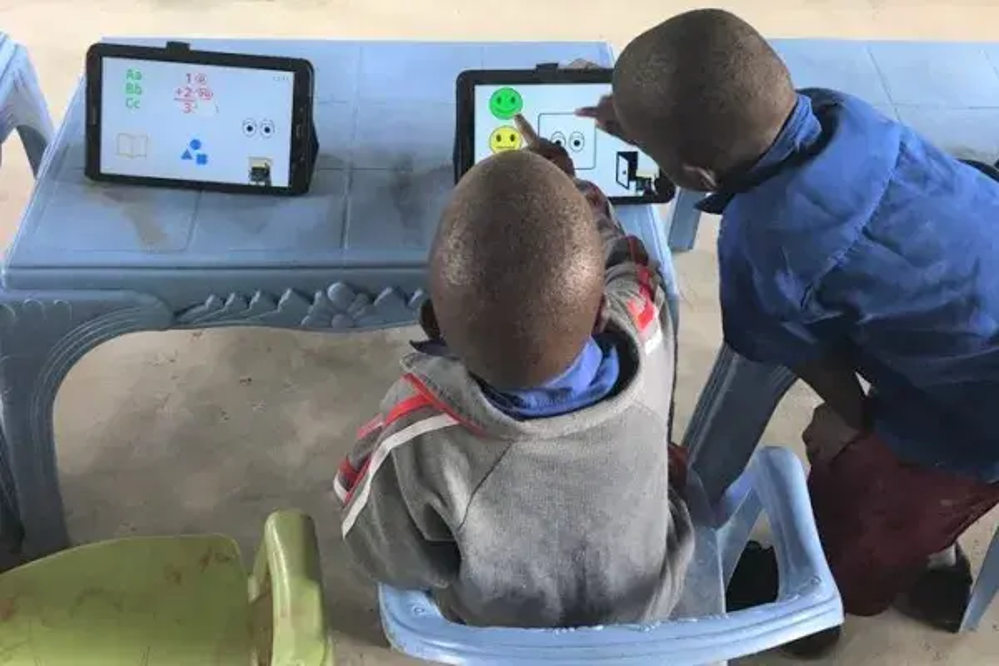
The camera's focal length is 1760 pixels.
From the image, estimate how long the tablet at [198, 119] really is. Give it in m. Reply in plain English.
Along its longest axis, the tablet at [198, 119] measures 0.23 m.
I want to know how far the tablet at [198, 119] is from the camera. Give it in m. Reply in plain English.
The estimated depth of the tablet at [198, 119] from the camera is 1.79 m.
